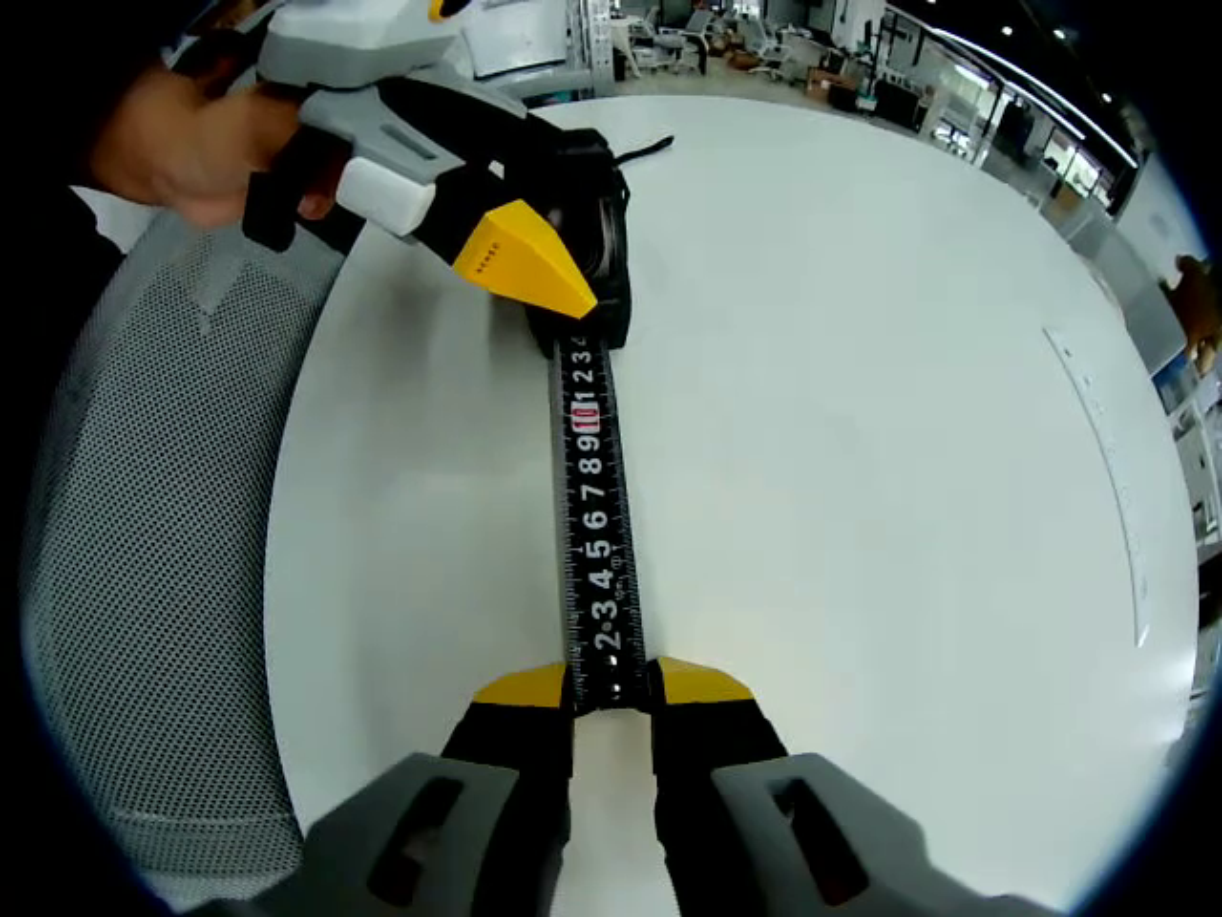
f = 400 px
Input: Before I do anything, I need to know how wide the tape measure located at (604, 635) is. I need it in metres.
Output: Roughly 0.023 m.
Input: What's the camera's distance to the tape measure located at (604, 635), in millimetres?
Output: 114 mm from the camera.
